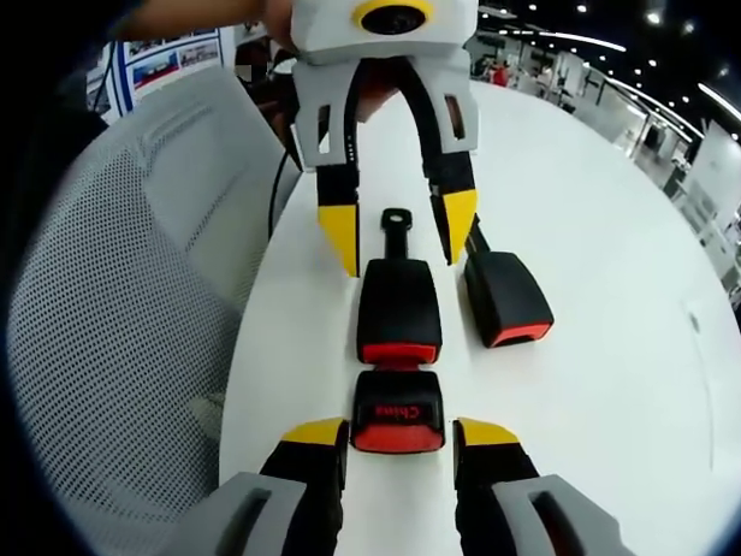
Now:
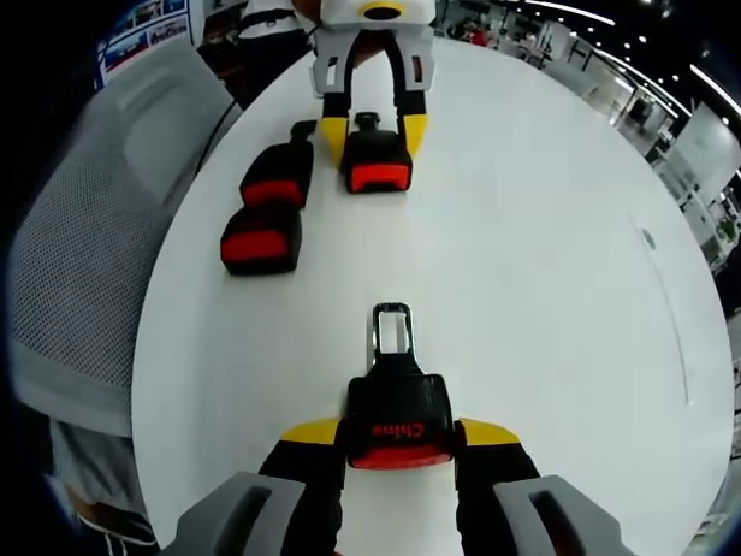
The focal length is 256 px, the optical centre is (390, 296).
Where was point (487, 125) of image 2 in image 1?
[570, 217]
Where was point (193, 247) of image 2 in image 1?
[280, 390]
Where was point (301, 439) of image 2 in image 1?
on the gripper
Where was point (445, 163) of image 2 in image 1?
[552, 283]
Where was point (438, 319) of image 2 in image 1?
[557, 469]
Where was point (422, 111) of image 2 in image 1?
moved
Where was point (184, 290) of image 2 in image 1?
hidden
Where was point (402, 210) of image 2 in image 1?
[527, 357]
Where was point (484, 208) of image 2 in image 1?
[588, 342]
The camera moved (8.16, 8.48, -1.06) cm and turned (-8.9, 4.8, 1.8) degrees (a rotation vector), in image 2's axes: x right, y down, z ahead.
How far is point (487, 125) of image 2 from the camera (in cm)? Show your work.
Match in image 1: (570, 217)
Lens distortion: too large to triangulate
Depth by eye ≈ 28.7 cm
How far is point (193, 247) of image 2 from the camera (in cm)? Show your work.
Match in image 1: (280, 390)
Lens distortion: too large to triangulate
Depth by eye ≈ 16.9 cm
